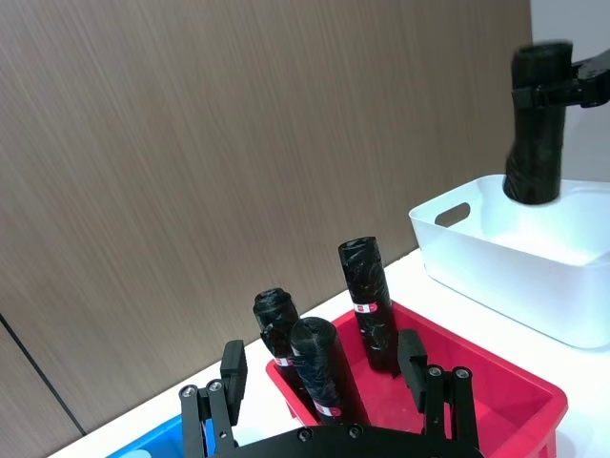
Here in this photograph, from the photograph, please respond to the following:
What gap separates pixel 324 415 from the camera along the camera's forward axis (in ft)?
1.039

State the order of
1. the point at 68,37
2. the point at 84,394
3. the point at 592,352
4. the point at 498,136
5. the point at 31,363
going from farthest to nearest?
1. the point at 498,136
2. the point at 84,394
3. the point at 31,363
4. the point at 68,37
5. the point at 592,352

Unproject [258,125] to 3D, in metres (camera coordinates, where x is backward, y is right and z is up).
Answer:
(-0.546, -0.070, 0.143)

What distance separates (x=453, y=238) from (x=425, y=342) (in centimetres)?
15.5

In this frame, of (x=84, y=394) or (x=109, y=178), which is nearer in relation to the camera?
(x=109, y=178)

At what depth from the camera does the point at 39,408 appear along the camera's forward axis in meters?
0.480

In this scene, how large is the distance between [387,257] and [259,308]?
0.379m

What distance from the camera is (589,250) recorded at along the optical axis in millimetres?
541

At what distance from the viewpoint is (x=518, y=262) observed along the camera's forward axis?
16.41 inches

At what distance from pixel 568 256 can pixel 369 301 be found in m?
0.352

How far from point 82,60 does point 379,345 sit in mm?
482

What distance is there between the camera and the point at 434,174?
2.349 feet

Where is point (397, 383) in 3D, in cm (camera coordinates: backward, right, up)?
(-43.2, 10.5, -18.4)

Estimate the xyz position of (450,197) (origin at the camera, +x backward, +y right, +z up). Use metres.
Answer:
(-0.629, 0.241, 0.045)

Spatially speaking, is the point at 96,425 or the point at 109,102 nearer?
the point at 109,102

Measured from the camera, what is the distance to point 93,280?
1.586 feet

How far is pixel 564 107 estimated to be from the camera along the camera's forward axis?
13.31 inches

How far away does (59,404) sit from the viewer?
0.490 meters

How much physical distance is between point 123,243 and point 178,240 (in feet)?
0.230

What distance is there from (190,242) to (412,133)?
0.427 m

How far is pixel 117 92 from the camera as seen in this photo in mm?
459

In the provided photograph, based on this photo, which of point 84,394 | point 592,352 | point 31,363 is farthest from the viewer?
point 84,394

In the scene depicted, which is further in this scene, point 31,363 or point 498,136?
point 498,136
